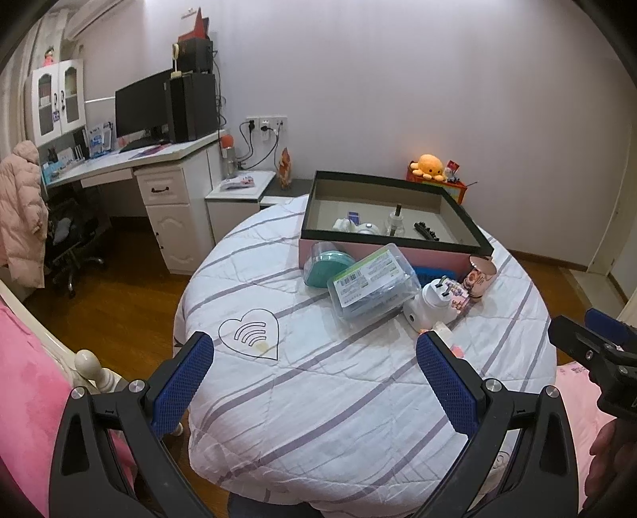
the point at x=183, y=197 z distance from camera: 100 cm
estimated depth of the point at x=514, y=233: 148 cm
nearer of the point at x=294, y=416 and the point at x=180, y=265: the point at x=294, y=416
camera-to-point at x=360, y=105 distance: 115 cm
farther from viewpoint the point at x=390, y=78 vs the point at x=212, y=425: the point at x=390, y=78
